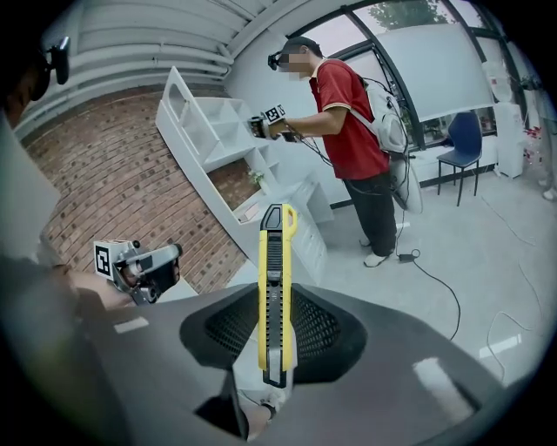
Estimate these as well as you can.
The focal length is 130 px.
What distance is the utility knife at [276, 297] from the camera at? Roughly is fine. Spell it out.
one hundred two millimetres

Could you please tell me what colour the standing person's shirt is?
Red with pale trim.

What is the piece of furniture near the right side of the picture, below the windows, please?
It is a dark blue chair.

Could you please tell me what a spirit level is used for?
A spirit level is used to check whether a surface is perfectly horizontal or vertical.

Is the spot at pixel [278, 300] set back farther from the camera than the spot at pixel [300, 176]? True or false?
false

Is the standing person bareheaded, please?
No, the person is wearing a dark cap.

